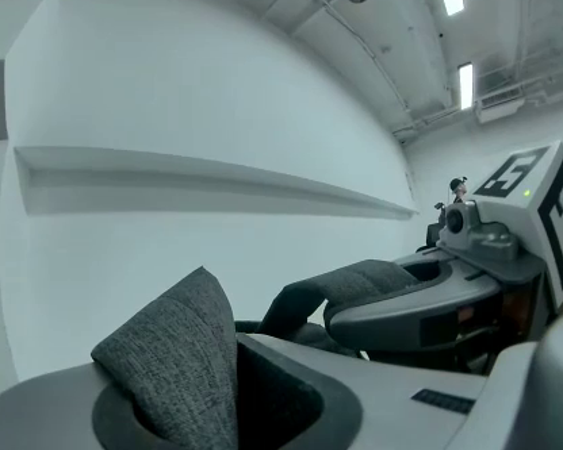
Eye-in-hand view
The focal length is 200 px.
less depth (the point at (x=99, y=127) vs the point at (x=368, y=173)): point at (x=99, y=127)
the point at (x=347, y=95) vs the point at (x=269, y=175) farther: point at (x=347, y=95)
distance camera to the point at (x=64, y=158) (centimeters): 34.7
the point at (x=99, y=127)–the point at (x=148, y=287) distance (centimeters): 52.2
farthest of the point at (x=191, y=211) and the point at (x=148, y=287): point at (x=191, y=211)
